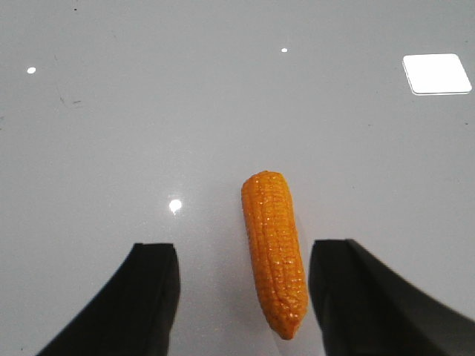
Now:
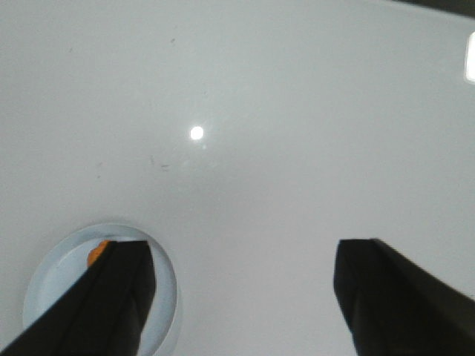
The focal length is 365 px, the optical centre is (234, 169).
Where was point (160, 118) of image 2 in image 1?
[68, 65]
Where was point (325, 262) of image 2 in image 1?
[277, 138]
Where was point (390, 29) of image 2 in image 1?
out of view
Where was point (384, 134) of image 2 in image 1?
[309, 23]
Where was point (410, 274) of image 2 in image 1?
on the gripper
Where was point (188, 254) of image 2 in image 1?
[114, 170]
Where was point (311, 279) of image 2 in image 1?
[265, 157]
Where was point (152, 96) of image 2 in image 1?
[58, 51]
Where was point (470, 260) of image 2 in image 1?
[441, 95]
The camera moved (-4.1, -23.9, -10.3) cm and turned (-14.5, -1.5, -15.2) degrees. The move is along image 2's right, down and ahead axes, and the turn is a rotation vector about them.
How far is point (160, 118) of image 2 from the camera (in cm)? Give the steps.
Match in image 1: (68, 65)
Lens distortion: small
Without the rotation = (68, 65) rotated by (14.5, 1.5, 15.2) degrees = (109, -88)
Shift in y = -88 - 118 = -206 px
Pixels from centre = -88 - 169 = -257 px
Depth = (focal length * move down - pixels from centre * move ahead) / shift = (365 * (-23.9) - (-257) * (-10.3)) / (-206) = (-8723.5 - 2647.1) / (-206) = -11370.6 / (-206) = 55.2 cm
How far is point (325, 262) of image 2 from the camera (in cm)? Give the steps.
Match in image 1: (277, 138)
Lens distortion: small
Without the rotation = (277, 138) rotated by (14.5, 1.5, 15.2) degrees = (309, 56)
Shift in y = 56 - 262 = -206 px
Pixels from centre = 56 - 169 = -113 px
Depth = (focal length * move down - pixels from centre * move ahead) / shift = (365 * (-23.9) - (-113) * (-10.3)) / (-206) = (-8723.5 - 1163.9) / (-206) = -9887.4 / (-206) = 48.0 cm
